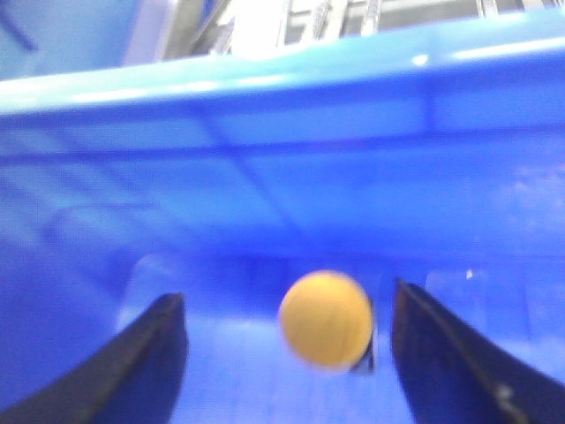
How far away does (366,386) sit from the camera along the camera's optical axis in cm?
21.9

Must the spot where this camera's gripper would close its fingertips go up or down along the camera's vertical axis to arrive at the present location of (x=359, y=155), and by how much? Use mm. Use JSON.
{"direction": "up", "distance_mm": 47}

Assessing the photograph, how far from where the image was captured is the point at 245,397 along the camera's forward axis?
237 millimetres

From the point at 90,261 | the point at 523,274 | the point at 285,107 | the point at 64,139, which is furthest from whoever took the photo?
the point at 90,261

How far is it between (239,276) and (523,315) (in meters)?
0.154

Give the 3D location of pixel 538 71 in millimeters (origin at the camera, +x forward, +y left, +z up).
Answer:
(99, -57, 30)

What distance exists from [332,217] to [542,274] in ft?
0.365

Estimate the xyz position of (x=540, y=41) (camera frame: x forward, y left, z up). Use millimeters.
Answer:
(95, -56, 35)

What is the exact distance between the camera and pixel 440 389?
8.7cm

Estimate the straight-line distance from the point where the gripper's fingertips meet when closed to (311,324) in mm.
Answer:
55

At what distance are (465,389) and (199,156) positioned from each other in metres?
0.110

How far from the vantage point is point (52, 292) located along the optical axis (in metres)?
0.238

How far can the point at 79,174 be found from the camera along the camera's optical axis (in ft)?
0.582

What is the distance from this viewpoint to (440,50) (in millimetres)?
103

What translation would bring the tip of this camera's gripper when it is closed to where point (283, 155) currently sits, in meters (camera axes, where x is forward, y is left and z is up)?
(0.028, 0.001, 0.048)

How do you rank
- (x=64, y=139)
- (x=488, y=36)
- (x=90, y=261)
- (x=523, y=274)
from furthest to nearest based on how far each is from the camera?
(x=90, y=261), (x=523, y=274), (x=64, y=139), (x=488, y=36)

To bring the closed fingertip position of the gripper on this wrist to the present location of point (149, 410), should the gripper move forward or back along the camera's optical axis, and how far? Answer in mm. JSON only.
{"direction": "back", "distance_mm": 28}

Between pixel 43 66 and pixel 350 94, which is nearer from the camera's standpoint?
pixel 350 94

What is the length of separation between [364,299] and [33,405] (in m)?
0.134

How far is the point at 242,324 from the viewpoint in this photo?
0.833ft

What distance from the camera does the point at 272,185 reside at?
0.169 m

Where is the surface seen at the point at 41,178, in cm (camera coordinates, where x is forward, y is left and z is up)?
(18.4, 10.3, 1.0)

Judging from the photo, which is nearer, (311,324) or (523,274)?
(311,324)

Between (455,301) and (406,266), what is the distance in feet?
0.096

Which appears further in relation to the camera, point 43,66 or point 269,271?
point 43,66

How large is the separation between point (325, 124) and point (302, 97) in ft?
0.045

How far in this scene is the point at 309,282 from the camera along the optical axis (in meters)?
0.181
